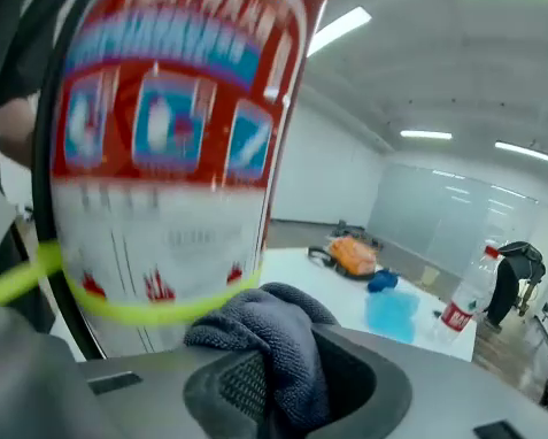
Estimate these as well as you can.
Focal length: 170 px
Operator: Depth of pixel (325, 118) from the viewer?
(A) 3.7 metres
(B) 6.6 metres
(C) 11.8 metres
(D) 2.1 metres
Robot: A
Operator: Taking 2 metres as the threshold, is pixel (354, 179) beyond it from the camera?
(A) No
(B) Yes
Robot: B
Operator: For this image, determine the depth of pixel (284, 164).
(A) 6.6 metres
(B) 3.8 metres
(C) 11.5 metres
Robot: B
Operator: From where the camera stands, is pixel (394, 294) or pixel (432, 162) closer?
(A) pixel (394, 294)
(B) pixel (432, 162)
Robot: A
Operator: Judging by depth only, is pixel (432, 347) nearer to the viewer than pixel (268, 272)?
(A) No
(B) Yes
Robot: B
